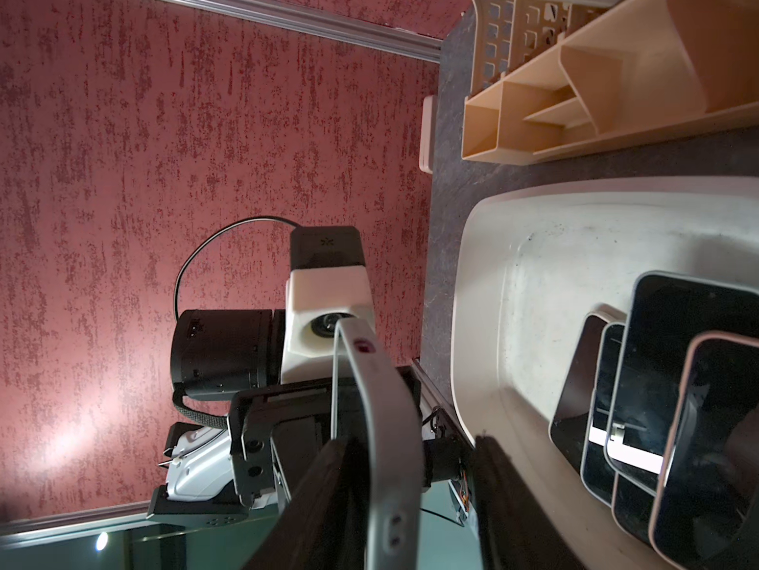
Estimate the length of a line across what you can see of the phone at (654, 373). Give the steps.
Actual size ≈ 13.7 cm
Edge pixels: (607, 439), (721, 282)
Apparent size = √((721 - 607)² + (439 - 282)²) = 194 px
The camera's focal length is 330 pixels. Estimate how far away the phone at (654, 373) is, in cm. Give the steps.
Depth = focal length × actual size / apparent size = 330 × 13.7 / 194 = 23.3 cm
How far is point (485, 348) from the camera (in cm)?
46.8
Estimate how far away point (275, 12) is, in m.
0.678
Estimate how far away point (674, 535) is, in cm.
21.7
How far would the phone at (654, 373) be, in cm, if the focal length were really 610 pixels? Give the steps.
Depth = focal length × actual size / apparent size = 610 × 13.7 / 194 = 43.1 cm
